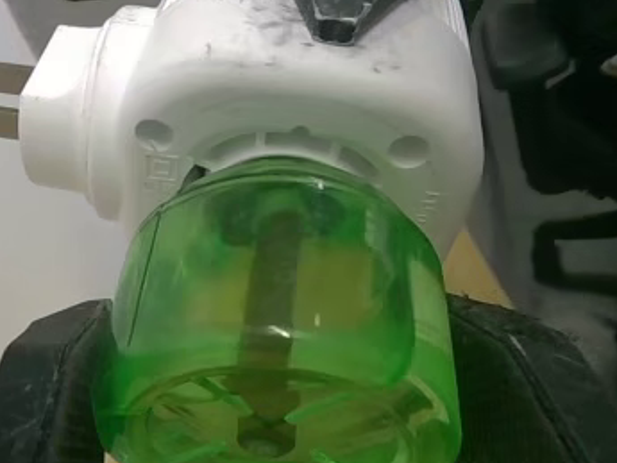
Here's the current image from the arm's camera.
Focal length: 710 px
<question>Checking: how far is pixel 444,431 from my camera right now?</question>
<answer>7.9 centimeters</answer>
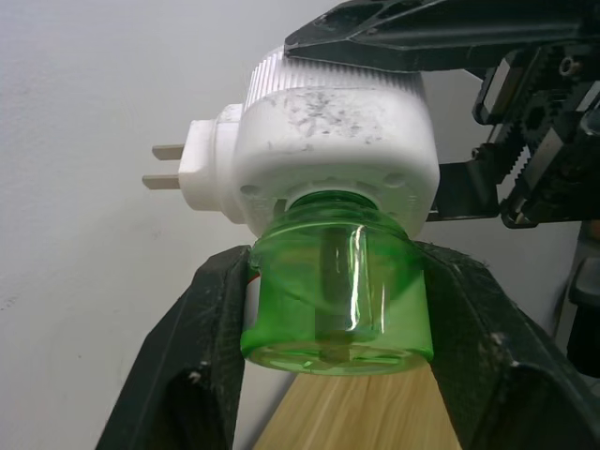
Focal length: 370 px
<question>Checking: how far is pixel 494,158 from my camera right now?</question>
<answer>13.6 centimeters</answer>
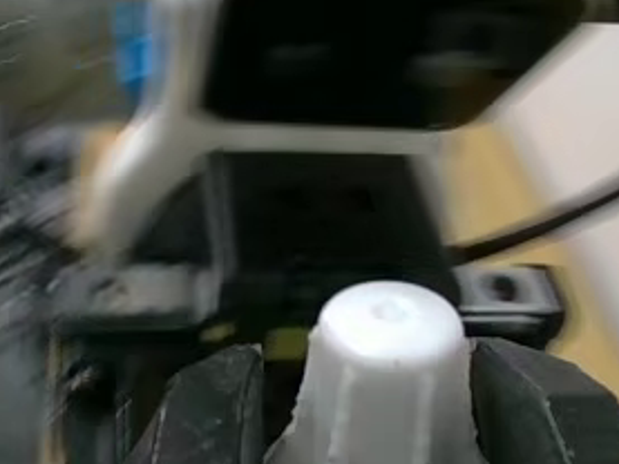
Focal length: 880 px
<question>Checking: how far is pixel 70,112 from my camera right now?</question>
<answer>21.2 centimeters</answer>
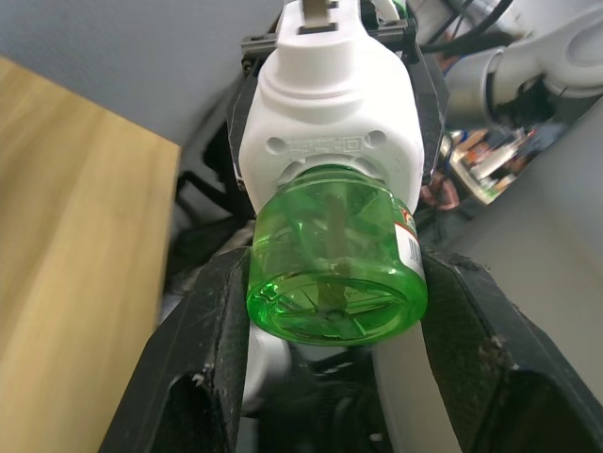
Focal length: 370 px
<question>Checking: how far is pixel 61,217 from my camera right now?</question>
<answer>34.0 centimeters</answer>
